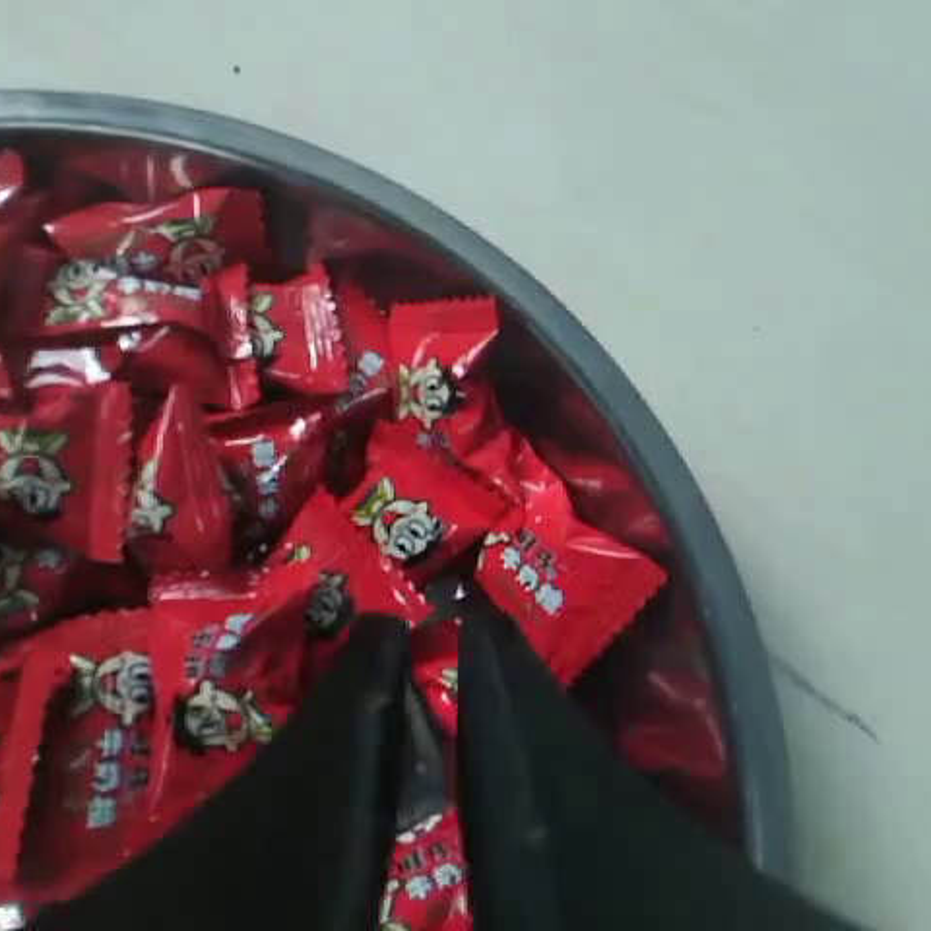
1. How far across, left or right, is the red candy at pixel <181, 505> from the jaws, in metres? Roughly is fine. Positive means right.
-0.04
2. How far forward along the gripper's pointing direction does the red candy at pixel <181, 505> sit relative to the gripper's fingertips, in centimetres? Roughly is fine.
4
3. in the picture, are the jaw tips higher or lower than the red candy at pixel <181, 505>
lower
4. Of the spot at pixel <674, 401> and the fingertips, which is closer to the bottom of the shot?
the fingertips
